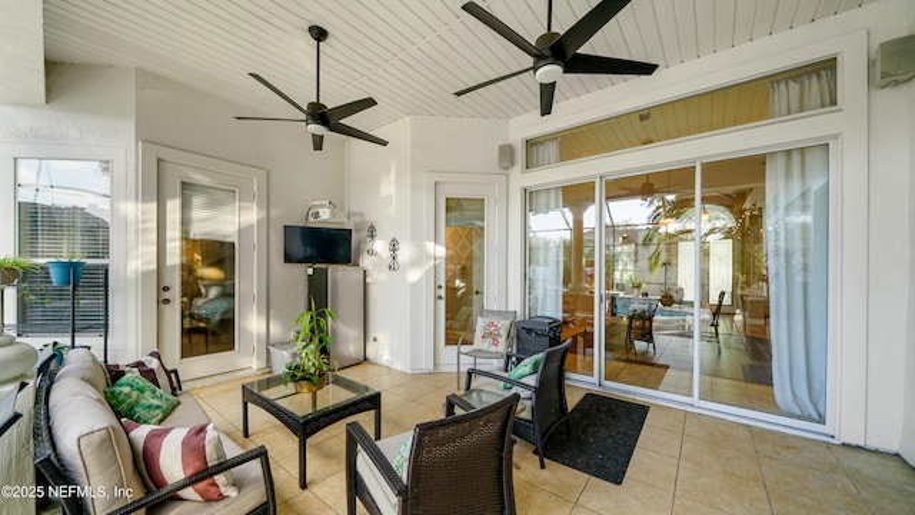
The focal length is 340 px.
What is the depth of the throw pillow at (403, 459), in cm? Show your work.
Opposite edges: (410, 433), (402, 480)
Actual size ≈ 20.3 cm
Size in the image = √((410 − 402)² + (480 − 433)²) = 48 px
Distance from the camera = focal length × actual size ÷ size in the image = 340 × 20.3 ÷ 48 = 143.8 cm
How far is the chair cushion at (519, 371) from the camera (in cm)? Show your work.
Opposite edges: (501, 386), (540, 363)
Actual size ≈ 32.7 cm
Size in the image = √((540 − 501)² + (386 − 363)²) = 45 px
Distance from the camera = focal length × actual size ÷ size in the image = 340 × 32.7 ÷ 45 = 247.1 cm
